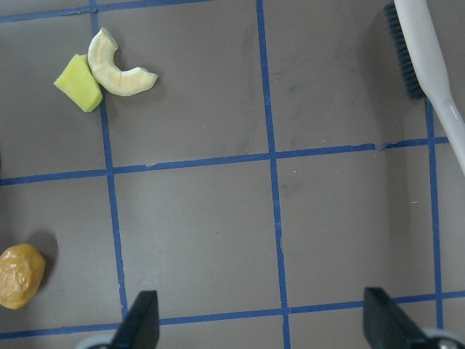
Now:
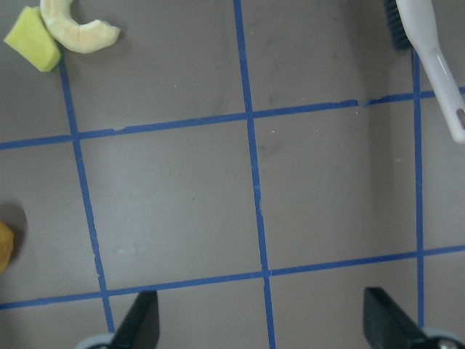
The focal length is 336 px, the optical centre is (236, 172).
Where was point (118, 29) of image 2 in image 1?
[156, 76]
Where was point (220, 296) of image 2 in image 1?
[239, 332]
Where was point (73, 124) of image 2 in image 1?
[109, 160]
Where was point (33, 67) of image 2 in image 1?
[78, 107]
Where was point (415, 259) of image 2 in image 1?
[434, 301]
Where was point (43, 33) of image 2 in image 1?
[89, 78]
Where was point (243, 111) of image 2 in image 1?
[267, 152]
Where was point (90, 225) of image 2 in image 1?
[117, 255]
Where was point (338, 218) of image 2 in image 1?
[356, 257]
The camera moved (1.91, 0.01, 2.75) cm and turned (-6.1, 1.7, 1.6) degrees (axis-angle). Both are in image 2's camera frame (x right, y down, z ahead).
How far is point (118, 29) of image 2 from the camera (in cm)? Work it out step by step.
In image 1: (156, 76)
Lens distortion: small
With the camera's turn undone = (156, 76) rotated by (6.1, -1.7, -1.6) degrees = (139, 38)
Disparity in x = 139 - 118 = 21 px
Pixels from centre = 139 - 236 = -97 px
Depth = (focal length · move right - pixels from centre · move ahead) / disparity = (336 · 1.91 - (-97) · 2.75) / 21 = (641.76 - (-266.75)) / 21 = 908.51 / 21 = 43.3 cm
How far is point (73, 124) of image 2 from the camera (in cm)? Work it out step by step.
In image 1: (109, 160)
Lens distortion: small
With the camera's turn undone = (109, 160) rotated by (6.1, -1.7, -1.6) degrees = (95, 127)
Disparity in x = 95 - 73 = 22 px
Pixels from centre = 95 - 236 = -141 px
Depth = (focal length · move right - pixels from centre · move ahead) / disparity = (336 · 1.91 - (-141) · 2.75) / 22 = (641.76 - (-387.75)) / 22 = 1029.51 / 22 = 46.8 cm
